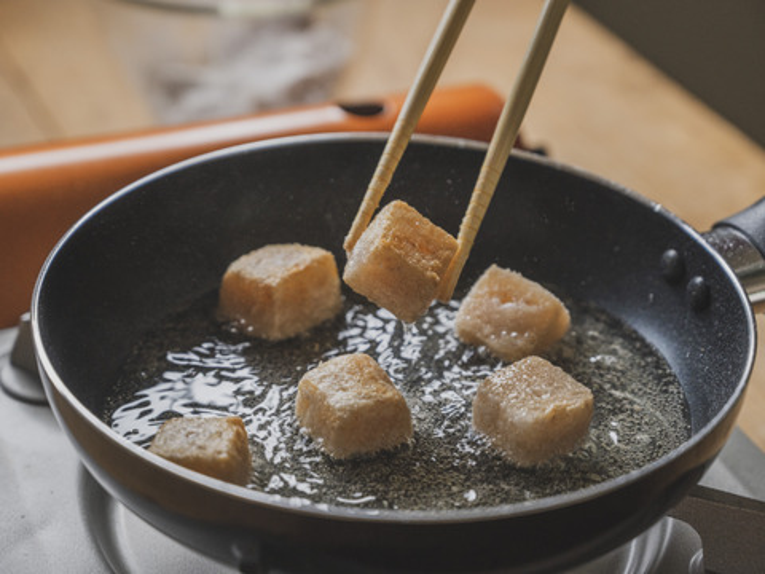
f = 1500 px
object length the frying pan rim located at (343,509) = 0.21 meters.
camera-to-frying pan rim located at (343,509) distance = 0.45 meters.
